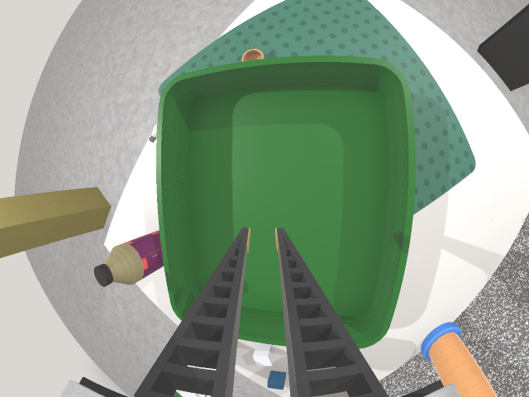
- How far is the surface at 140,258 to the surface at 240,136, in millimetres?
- 232mm
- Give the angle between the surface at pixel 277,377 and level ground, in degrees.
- 90°
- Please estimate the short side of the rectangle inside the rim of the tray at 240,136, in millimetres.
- 297mm
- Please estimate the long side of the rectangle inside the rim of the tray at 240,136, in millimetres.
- 348mm
